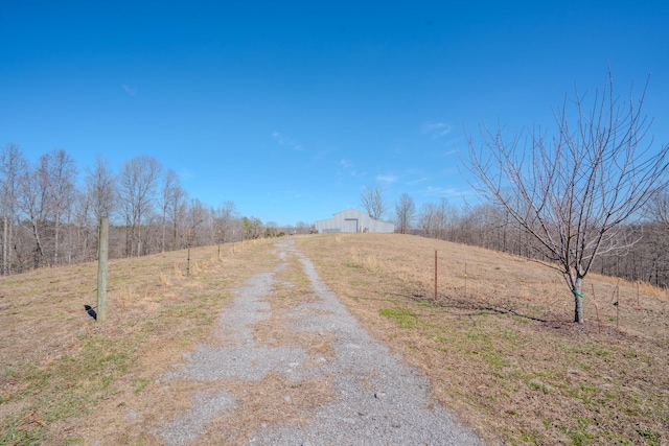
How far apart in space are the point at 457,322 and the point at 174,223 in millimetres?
45387

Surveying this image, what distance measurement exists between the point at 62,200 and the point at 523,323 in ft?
126

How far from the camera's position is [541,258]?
646cm

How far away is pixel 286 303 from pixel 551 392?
19.6 ft

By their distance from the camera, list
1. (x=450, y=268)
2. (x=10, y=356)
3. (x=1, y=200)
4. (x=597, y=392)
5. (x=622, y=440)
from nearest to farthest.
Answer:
(x=622, y=440)
(x=597, y=392)
(x=10, y=356)
(x=450, y=268)
(x=1, y=200)

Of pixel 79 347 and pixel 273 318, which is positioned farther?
pixel 273 318

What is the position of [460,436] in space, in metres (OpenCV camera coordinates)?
(1.19, 2.02, 2.56)

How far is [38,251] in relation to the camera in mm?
25266

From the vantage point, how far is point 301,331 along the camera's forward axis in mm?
5539

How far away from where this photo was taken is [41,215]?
25.7m

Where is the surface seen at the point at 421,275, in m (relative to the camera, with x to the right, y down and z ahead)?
(4.04, 2.42, 12.48)

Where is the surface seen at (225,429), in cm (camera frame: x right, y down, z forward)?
(-107, 203, 264)

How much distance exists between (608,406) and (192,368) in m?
5.22

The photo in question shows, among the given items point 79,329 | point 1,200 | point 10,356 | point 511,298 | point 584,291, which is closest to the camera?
point 10,356

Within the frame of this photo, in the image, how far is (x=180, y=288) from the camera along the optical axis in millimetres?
9227

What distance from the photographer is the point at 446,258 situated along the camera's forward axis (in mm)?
21625

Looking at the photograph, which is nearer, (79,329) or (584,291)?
(79,329)

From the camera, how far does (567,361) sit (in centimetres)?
411

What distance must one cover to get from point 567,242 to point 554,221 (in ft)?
1.74

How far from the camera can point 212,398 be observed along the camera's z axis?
10.4 feet

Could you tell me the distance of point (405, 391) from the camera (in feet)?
11.0

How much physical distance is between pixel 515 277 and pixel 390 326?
11.6 meters

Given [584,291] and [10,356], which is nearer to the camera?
[10,356]
